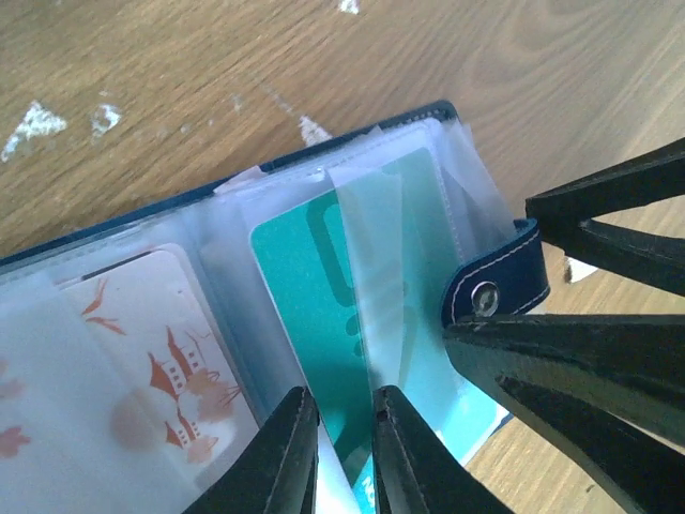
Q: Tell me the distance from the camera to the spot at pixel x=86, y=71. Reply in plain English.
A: Its depth is about 85 mm.
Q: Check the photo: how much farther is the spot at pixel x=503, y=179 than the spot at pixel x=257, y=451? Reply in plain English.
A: About 70 mm further away.
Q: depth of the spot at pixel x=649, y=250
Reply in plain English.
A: Approximately 113 mm.
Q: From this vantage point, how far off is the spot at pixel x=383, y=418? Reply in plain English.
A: 77 mm.
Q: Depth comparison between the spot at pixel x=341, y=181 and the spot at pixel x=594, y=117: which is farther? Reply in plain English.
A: Farther: the spot at pixel x=594, y=117
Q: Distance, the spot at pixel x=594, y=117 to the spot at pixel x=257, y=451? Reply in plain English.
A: I get 160 mm.
